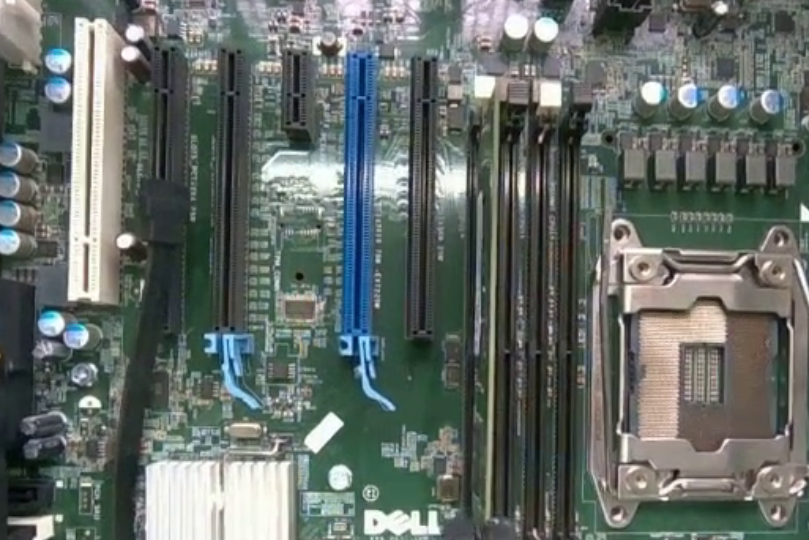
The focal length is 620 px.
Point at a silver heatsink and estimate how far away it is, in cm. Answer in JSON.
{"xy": [221, 529], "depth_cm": 19.4}
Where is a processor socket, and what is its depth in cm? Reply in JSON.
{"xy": [699, 368], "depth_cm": 20.8}
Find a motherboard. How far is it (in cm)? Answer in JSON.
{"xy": [533, 247], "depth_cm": 20.5}
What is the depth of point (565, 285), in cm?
20.6
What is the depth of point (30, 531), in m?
0.189
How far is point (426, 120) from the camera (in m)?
0.202
